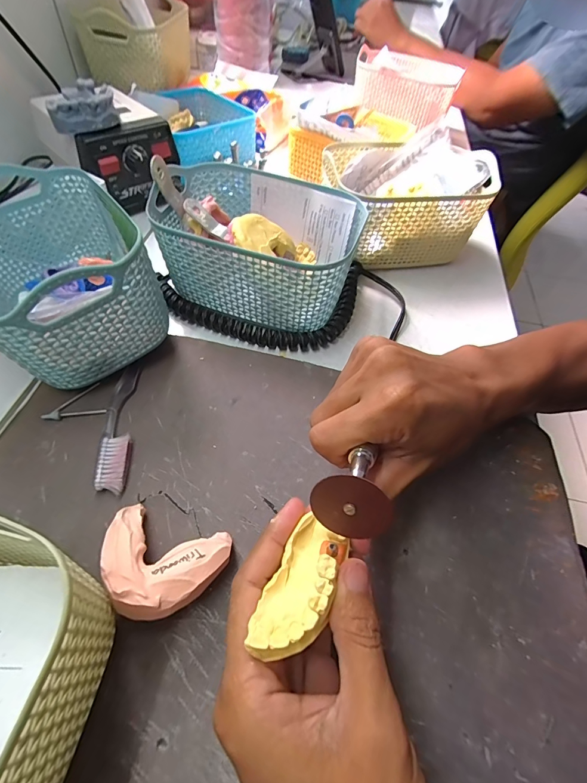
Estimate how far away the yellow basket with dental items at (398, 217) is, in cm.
39.7
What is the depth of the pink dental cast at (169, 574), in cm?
19.4
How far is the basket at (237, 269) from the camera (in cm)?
32.4
